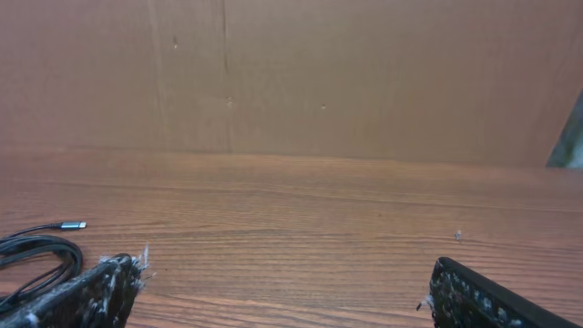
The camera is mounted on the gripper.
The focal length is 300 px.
the small connector left/right of gripper:
Left.
the small connector ahead of fingertips along the approach axis:
25.6 centimetres.
